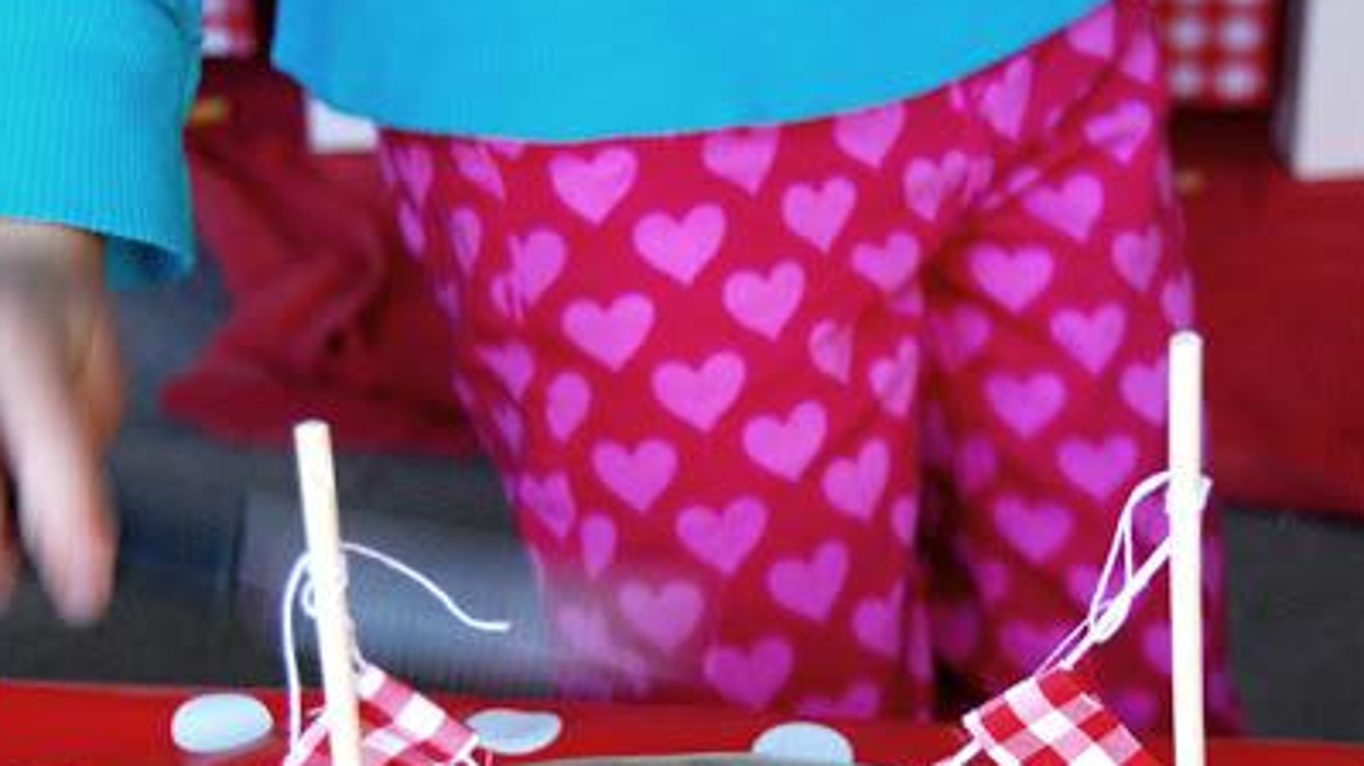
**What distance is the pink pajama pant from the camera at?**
Estimated at 1.135 metres.

